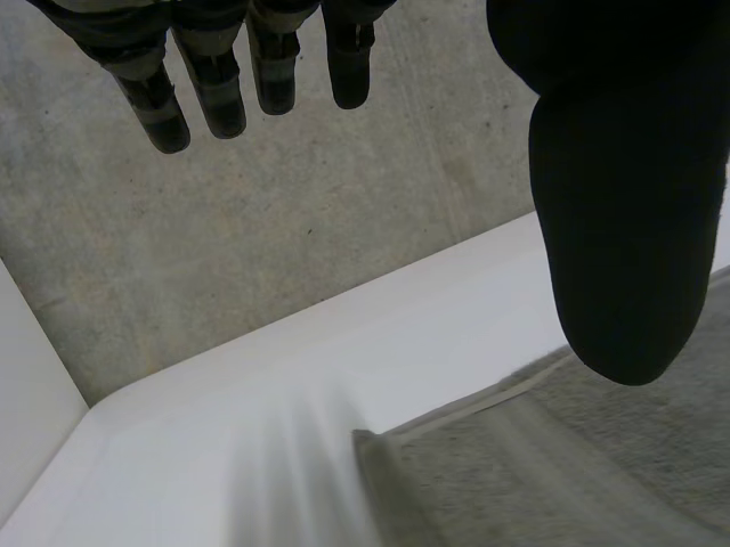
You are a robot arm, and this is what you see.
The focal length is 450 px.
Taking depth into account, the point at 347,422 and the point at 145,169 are 0.433 m apart.
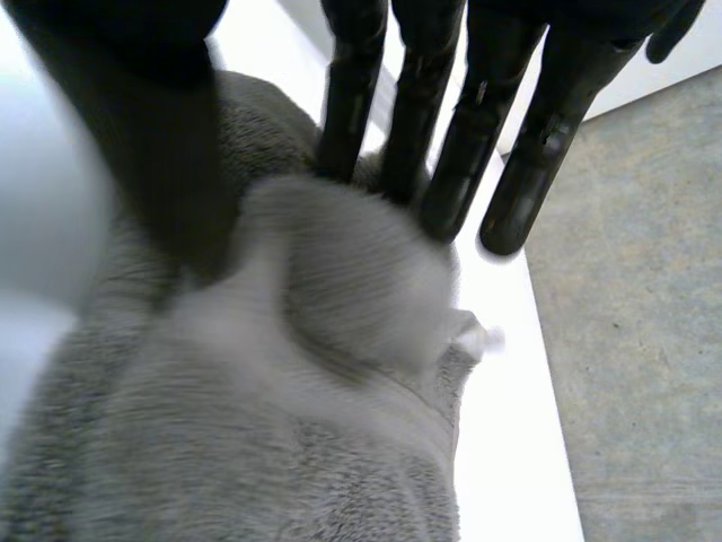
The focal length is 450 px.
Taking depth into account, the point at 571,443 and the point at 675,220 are 0.345 m apart.
